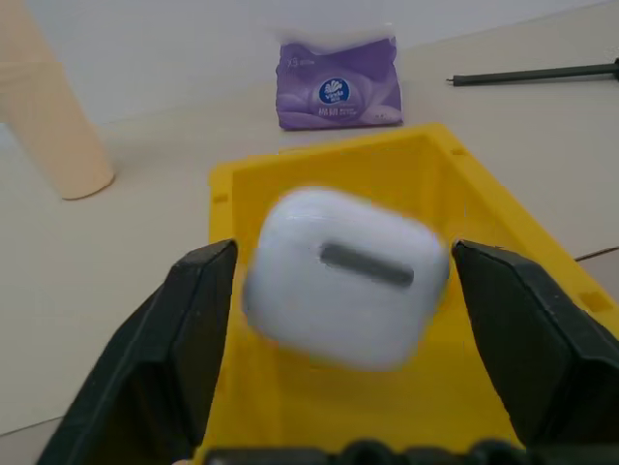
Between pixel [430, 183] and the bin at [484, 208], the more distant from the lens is pixel [430, 183].
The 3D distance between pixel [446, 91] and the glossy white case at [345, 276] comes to 35 centimeters.
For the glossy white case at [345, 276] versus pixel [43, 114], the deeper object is pixel [43, 114].
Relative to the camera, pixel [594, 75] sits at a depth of 35 centimeters.
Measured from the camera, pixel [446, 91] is 38 centimeters away.
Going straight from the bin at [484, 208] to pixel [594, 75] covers 33 centimeters.
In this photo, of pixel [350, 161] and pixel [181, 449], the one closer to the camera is pixel [181, 449].
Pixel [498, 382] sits 8 centimeters from the camera.
